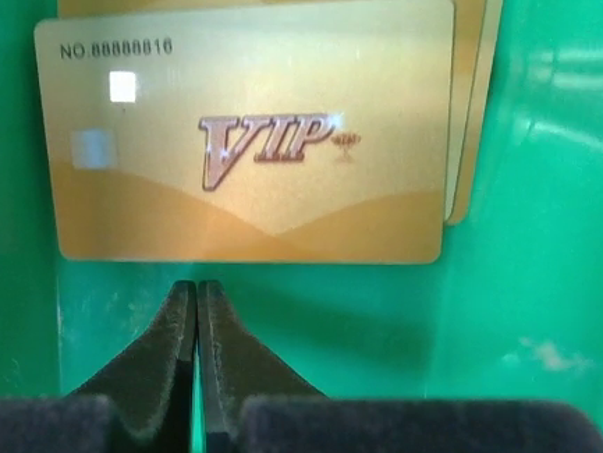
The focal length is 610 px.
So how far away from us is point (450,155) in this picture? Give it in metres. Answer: ~0.129 m.
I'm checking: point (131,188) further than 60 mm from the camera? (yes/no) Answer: Yes.
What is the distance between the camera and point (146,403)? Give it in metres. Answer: ~0.073 m.
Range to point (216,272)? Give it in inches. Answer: ~5.7 in.
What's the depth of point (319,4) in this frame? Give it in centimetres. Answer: ~11.8 cm.
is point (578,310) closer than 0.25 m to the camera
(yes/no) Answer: Yes.
